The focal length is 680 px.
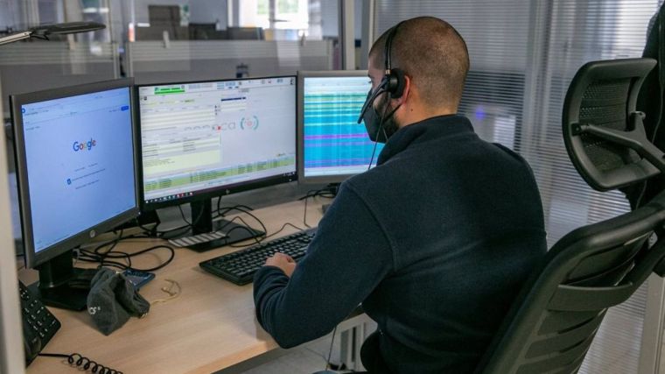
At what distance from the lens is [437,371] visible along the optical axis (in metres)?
1.33

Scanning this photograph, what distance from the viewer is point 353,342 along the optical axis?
2695 mm

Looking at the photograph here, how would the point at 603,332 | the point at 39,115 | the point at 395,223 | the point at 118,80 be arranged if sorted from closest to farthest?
the point at 395,223
the point at 39,115
the point at 118,80
the point at 603,332

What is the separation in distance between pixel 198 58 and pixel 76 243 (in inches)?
38.5

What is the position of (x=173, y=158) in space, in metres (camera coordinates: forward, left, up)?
(1.96, 0.46, 0.08)

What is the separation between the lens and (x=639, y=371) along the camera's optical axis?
2174 millimetres

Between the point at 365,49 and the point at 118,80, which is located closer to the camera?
the point at 118,80

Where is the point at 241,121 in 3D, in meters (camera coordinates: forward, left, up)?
(2.09, 0.28, 0.20)

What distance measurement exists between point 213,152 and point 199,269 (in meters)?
0.39

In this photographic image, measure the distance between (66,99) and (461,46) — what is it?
0.89 meters

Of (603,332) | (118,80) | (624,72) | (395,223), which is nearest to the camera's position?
(624,72)

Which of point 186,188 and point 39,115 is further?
point 186,188

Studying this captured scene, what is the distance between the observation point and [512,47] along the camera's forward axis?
2.34 metres

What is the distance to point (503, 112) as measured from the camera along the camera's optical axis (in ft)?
7.89

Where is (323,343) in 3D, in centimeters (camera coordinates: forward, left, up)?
(302, 4, -69)

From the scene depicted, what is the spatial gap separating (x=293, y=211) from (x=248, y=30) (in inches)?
31.6

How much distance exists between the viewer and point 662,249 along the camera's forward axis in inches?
43.6

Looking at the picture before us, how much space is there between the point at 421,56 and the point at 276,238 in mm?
821

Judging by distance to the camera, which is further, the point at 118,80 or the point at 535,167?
the point at 535,167

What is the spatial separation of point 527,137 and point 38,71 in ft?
5.19

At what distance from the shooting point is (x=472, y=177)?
4.24 feet

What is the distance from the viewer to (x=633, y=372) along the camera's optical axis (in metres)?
2.21

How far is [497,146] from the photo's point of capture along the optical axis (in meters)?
1.42
